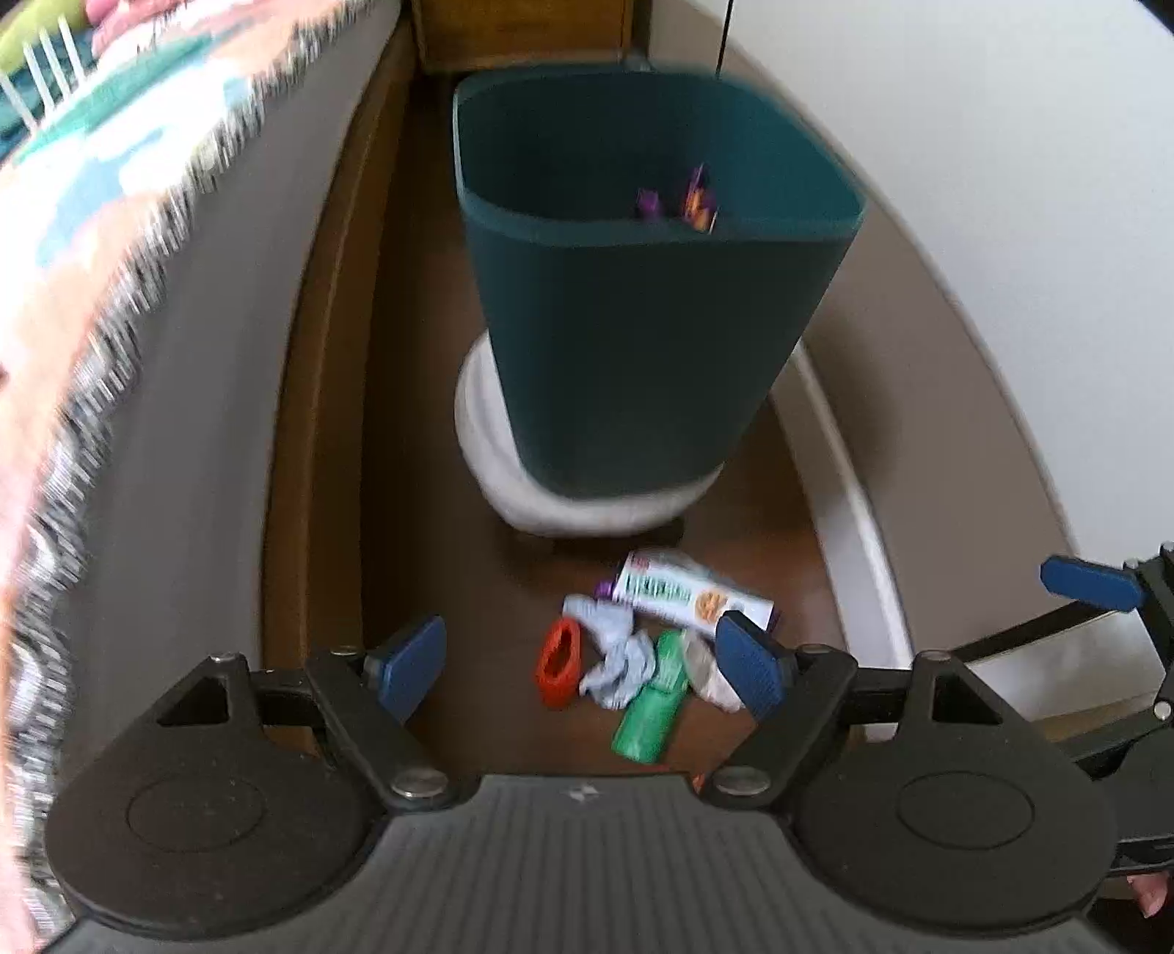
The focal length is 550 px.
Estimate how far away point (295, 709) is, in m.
0.084
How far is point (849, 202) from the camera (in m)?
0.253
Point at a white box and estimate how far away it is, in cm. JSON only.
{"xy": [690, 595], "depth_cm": 56.9}
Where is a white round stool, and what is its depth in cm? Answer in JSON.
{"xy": [513, 483], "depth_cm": 46.9}
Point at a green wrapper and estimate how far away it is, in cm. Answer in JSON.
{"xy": [650, 708], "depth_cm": 52.6}
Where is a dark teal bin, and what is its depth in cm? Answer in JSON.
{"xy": [646, 293], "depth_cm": 24.6}
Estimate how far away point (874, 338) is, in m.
0.481
